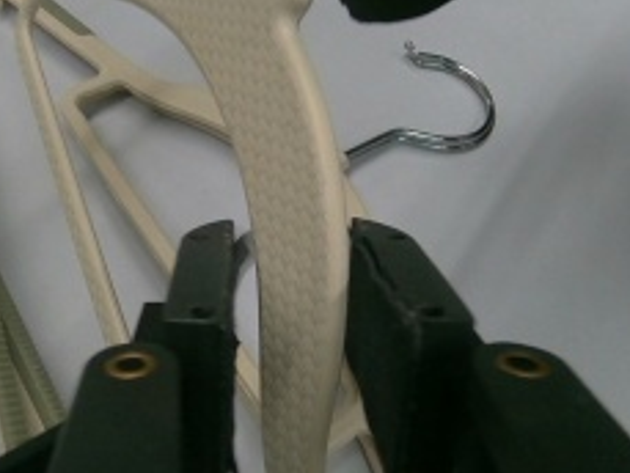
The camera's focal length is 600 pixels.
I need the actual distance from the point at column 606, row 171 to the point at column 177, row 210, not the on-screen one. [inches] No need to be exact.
Roughly 6 inches.

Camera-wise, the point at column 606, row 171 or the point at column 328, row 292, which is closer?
The point at column 328, row 292.

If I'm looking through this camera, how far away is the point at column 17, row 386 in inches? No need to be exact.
Roughly 6 inches.

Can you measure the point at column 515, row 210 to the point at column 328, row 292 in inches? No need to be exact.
Roughly 6 inches.

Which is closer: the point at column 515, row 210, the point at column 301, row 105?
The point at column 301, row 105.

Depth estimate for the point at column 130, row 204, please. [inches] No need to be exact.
Roughly 8 inches.

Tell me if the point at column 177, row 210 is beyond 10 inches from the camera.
No.

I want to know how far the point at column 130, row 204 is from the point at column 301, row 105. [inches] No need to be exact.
Roughly 5 inches.

